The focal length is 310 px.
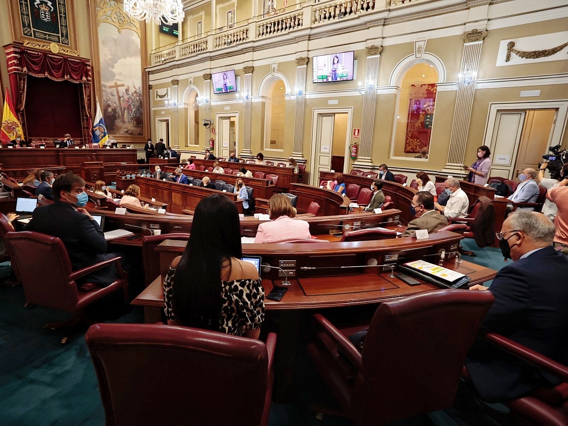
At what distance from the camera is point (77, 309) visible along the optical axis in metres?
2.27

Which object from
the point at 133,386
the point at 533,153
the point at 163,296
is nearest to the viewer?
the point at 133,386

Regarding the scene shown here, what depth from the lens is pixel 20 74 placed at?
11283 mm

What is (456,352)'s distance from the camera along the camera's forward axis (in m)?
1.46

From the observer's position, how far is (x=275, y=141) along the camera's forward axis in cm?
1545

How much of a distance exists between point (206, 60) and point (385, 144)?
30.0 feet

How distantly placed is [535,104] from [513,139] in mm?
862

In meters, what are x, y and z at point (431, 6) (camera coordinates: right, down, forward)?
(3.82, -5.36, 8.14)

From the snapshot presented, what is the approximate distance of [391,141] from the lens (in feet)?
31.2

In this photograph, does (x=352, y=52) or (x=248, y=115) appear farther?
(x=248, y=115)

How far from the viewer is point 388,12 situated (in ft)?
28.8

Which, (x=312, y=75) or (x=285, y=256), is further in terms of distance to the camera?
(x=312, y=75)

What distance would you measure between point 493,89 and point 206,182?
7.41 m

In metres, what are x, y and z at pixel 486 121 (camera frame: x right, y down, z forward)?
(5.09, -2.30, 7.96)

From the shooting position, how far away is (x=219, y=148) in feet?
47.1

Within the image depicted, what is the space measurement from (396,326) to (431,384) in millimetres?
493

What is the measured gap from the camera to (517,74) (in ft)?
24.4

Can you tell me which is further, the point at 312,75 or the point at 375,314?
the point at 312,75

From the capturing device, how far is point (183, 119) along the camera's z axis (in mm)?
15398

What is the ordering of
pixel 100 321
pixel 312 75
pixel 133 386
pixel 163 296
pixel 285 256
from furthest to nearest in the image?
pixel 312 75 → pixel 100 321 → pixel 285 256 → pixel 163 296 → pixel 133 386

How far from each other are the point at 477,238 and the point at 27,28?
1632cm

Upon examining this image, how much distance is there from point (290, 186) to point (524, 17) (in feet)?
21.3

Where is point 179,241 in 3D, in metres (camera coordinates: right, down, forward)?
(-0.74, 0.20, 2.15)
